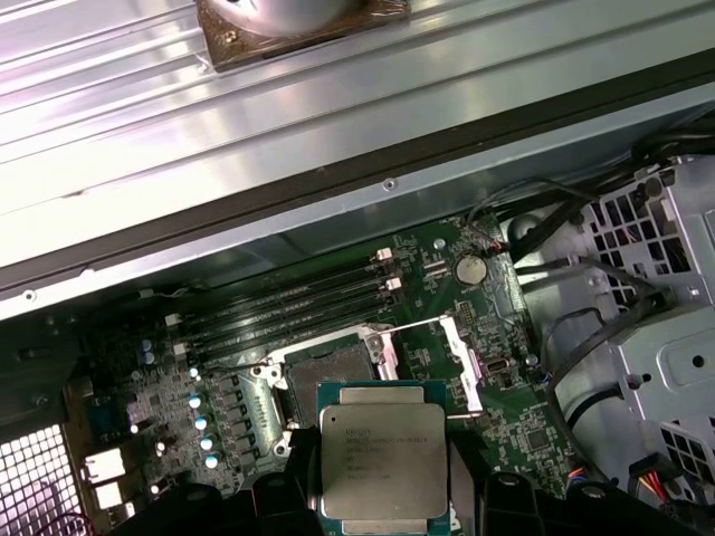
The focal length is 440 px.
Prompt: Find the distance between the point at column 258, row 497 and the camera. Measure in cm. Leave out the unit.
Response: 10.1

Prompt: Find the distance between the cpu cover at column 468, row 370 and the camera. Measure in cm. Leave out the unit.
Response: 30.2

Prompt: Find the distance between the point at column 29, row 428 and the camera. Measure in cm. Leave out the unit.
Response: 24.6

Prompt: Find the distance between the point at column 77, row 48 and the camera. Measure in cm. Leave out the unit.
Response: 33.6

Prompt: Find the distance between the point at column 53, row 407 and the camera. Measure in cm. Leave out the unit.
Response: 26.6

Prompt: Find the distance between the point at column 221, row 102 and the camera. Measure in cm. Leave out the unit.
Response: 32.9

